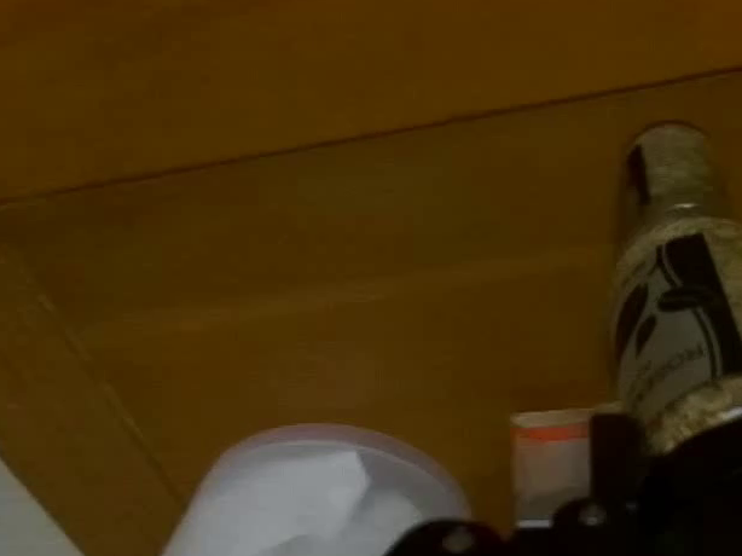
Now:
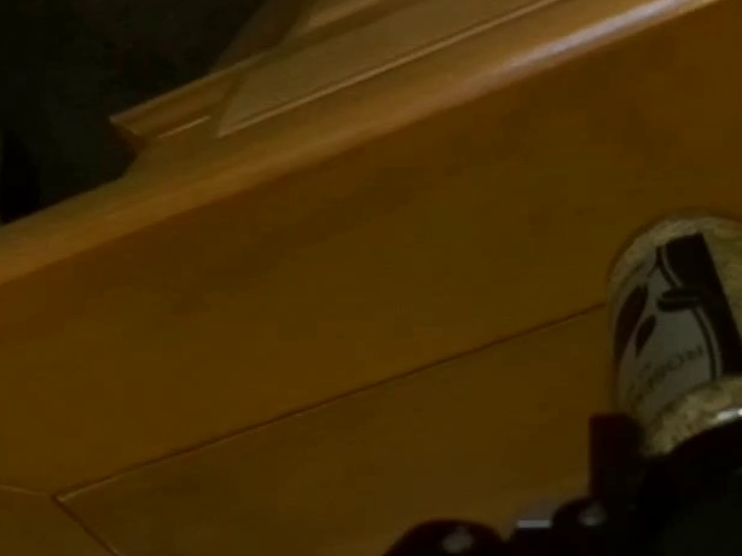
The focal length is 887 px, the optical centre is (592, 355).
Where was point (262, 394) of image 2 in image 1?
[170, 146]
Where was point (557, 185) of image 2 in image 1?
[430, 6]
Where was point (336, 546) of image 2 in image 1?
[214, 303]
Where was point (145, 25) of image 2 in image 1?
out of view
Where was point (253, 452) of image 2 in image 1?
[155, 199]
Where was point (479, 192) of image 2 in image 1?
out of view
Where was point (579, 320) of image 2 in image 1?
[437, 129]
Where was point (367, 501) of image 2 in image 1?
[246, 263]
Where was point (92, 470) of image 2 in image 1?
[15, 189]
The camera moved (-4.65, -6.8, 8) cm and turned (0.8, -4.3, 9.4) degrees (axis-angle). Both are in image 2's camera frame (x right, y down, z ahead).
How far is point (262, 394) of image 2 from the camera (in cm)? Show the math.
Match in image 1: (170, 146)
Lens distortion: small
Without the rotation = (170, 146) rotated by (-0.8, 4.3, -9.4) degrees = (224, 229)
Shift in y = 229 - 394 = -165 px
Pixels from centre = 229 - 355 = -126 px
Depth = (focal length · move down - pixels from centre · move ahead) / shift = (887 · (-6.8) - (-126) · 8) / (-165) = (-6031.6 - (-1008)) / (-165) = -5023.6 / (-165) = 30.4 cm
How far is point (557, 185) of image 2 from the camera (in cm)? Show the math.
Match in image 1: (430, 6)
Lens distortion: small
Without the rotation = (430, 6) rotated by (-0.8, 4.3, -9.4) degrees = (446, 50)
Shift in y = 50 - 185 = -135 px
Pixels from centre = 50 - 355 = -305 px
Depth = (focal length · move down - pixels from centre · move ahead) / shift = (887 · (-6.8) - (-305) · 8) / (-135) = (-6031.6 - (-2440)) / (-135) = -3591.6 / (-135) = 26.6 cm
